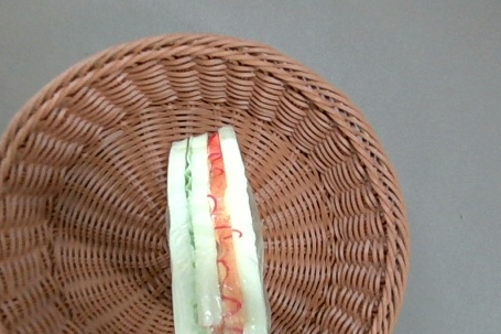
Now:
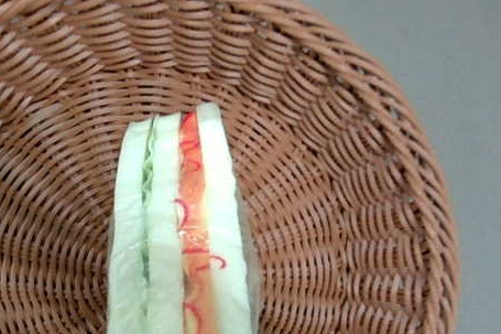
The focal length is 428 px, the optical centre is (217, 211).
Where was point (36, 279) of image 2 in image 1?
[112, 255]
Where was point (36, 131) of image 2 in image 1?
[107, 151]
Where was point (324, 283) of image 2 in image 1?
[317, 250]
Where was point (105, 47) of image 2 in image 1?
[152, 91]
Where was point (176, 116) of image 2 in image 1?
[205, 136]
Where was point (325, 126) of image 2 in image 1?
[310, 136]
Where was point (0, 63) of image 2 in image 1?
[84, 108]
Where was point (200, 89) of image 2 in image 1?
[220, 114]
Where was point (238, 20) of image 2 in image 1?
[244, 70]
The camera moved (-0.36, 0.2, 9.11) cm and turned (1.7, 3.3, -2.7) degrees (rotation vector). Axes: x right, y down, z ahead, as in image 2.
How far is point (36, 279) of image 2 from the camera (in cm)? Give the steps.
Same point in image 1: (112, 255)
Lens distortion: small
With the camera's turn undone = (112, 255) rotated by (-1.7, -3.3, 2.7) degrees = (83, 263)
Disparity in x = 83 - 36 = 47 px
Pixels from centre = 83 - 217 = -134 px
Depth = (focal length * move right - pixels from centre * move ahead) / disparity = (428 * (-0.36) - (-134) * 9.11) / 47 = (-154.08 - (-1220.74)) / 47 = 1066.66 / 47 = 22.7 cm
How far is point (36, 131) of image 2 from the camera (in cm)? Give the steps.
Same point in image 1: (107, 151)
Lens distortion: small
With the camera's turn undone = (107, 151) rotated by (-1.7, -3.3, 2.7) degrees = (84, 157)
Disparity in x = 84 - 36 = 48 px
Pixels from centre = 84 - 217 = -133 px
Depth = (focal length * move right - pixels from centre * move ahead) / disparity = (428 * (-0.36) - (-133) * 9.11) / 48 = (-154.08 - (-1211.63)) / 48 = 1057.55 / 48 = 22.0 cm
